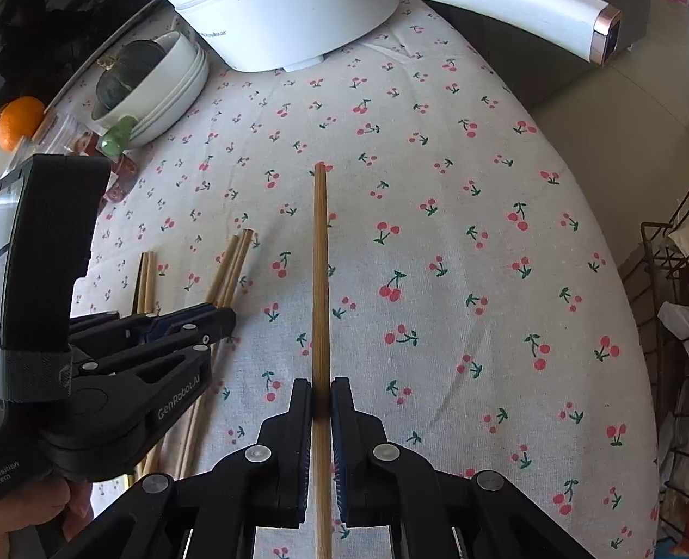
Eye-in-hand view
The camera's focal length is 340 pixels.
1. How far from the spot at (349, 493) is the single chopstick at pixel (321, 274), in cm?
approx. 9.3 centimetres
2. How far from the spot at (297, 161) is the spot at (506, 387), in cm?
approx. 20.9 centimetres
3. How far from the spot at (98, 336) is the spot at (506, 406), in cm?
approx. 21.5 centimetres
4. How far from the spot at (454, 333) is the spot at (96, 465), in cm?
approx. 16.7 centimetres
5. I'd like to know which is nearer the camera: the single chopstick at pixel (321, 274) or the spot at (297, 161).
the single chopstick at pixel (321, 274)
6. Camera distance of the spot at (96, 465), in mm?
approx. 69 millimetres
